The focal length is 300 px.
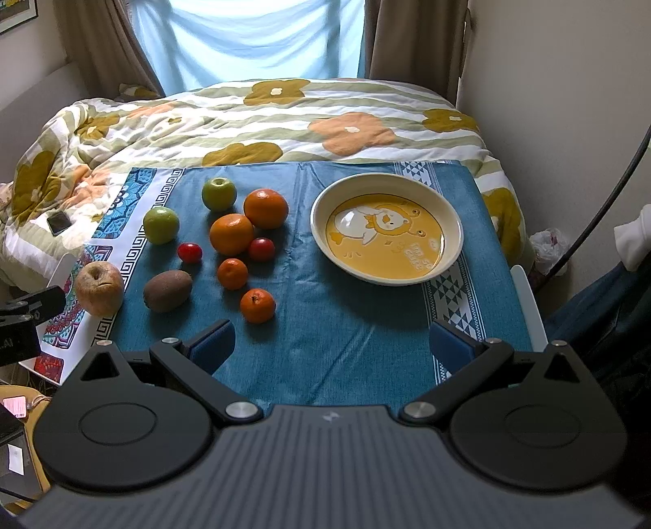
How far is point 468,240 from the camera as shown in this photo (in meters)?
0.399

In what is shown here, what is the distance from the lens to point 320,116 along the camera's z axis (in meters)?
1.019

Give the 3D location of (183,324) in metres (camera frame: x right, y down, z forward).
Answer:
(-0.169, 0.085, 0.317)

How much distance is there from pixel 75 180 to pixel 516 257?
4.746ft

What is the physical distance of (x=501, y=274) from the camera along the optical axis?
35.3 cm

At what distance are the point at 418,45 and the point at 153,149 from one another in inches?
51.32

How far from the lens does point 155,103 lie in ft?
3.729

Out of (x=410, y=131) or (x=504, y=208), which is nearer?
(x=504, y=208)

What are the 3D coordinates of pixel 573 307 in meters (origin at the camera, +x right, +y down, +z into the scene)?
(0.468, 0.107, 0.434)

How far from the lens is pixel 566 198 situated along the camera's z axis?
0.714 metres

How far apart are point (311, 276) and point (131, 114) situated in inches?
51.13

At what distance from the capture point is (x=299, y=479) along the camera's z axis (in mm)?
39

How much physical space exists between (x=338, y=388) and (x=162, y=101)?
57.24 inches

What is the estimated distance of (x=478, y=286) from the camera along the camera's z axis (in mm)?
352

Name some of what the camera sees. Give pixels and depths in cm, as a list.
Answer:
- yellow bowl [452,252]: 35.6 cm

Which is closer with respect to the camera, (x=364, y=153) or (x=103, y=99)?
(x=364, y=153)

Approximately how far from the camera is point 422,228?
41.1 centimetres

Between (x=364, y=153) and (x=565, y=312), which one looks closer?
(x=565, y=312)
